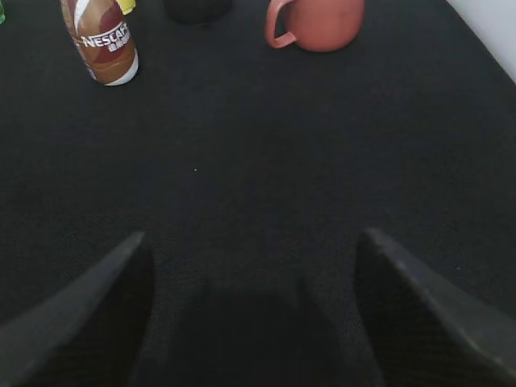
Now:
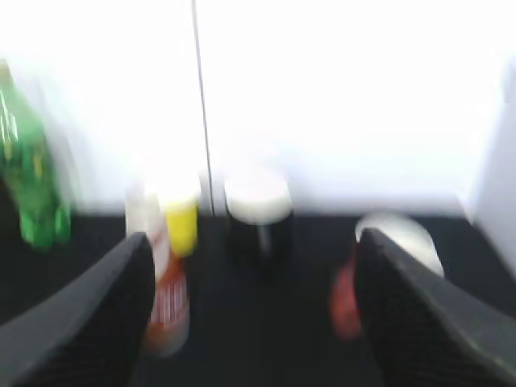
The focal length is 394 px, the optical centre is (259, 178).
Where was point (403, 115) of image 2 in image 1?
out of view
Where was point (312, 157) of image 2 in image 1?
out of view
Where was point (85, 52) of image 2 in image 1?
out of view
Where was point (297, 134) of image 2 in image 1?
out of view
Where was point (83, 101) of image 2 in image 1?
out of view
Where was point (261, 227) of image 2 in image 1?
out of view
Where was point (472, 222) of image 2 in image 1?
out of view
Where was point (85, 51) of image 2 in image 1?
out of view
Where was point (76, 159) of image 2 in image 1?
out of view
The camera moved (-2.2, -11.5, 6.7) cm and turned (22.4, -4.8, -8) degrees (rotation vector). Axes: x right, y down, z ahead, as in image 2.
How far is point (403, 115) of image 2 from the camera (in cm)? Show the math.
Match in image 1: out of view, so can't triangulate
Estimated depth ≈ 59.4 cm
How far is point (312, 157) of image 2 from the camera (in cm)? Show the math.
Match in image 1: out of view, so can't triangulate
Estimated depth ≈ 63.6 cm
